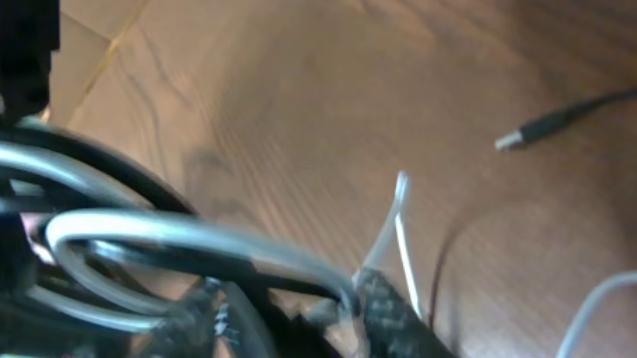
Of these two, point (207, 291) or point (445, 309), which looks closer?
point (207, 291)

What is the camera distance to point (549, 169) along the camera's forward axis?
0.230 meters

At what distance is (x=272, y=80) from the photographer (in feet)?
1.395

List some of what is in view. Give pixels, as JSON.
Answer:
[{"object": "white cable", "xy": [188, 231]}]

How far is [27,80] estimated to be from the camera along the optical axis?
0.140 metres

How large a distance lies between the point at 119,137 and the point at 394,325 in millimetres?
651

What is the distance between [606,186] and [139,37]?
2.489ft

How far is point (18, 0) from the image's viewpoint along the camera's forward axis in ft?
0.420

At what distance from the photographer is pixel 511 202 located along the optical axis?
0.773 feet

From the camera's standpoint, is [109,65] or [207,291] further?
[109,65]

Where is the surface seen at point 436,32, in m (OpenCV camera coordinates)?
(0.079, -0.100, 0.311)

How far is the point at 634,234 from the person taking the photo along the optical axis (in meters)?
0.198

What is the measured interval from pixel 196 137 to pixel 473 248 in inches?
13.16

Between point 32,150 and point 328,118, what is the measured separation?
0.278 m

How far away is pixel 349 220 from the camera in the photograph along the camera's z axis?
301 mm

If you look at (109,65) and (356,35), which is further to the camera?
(109,65)

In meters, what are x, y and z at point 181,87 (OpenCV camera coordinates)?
(-0.175, -0.117, 0.563)

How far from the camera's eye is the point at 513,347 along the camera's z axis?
0.212m
